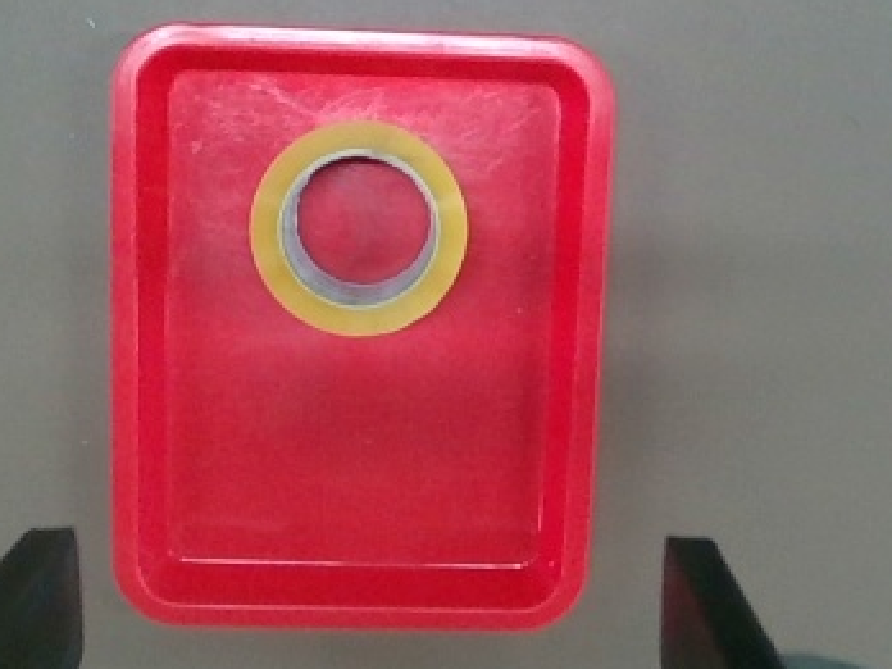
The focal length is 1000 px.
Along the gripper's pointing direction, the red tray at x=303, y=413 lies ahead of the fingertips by 15.7 inches.
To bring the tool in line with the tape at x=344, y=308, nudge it left.
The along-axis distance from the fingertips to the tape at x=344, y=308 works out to 13.7 inches.
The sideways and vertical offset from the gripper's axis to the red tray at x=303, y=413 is 2.6 inches to the left and 4.4 inches down.
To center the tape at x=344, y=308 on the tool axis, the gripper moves 1.5 inches to the left and 1.5 inches down.
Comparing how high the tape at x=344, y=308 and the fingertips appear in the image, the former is higher.
